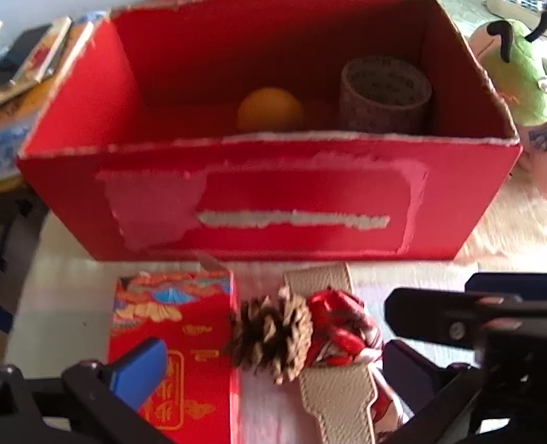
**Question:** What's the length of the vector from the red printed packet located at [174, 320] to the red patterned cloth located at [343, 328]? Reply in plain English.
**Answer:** The real-world distance between the red printed packet located at [174, 320] and the red patterned cloth located at [343, 328] is approximately 4.0 in.

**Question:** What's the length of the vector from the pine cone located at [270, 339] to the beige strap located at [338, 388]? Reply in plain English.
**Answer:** The real-world distance between the pine cone located at [270, 339] and the beige strap located at [338, 388] is approximately 2.1 in.

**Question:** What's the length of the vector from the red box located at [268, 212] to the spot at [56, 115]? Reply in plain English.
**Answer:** The real-world distance between the red box located at [268, 212] and the spot at [56, 115] is approximately 6.5 in.

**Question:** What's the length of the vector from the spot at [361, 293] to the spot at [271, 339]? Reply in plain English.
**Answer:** The real-world distance between the spot at [361, 293] and the spot at [271, 339] is approximately 3.8 in.

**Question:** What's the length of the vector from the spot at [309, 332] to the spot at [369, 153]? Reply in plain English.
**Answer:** The real-world distance between the spot at [309, 332] and the spot at [369, 153] is approximately 3.9 in.

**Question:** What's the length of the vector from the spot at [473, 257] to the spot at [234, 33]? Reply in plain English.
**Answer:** The real-world distance between the spot at [473, 257] and the spot at [234, 33] is approximately 11.0 in.

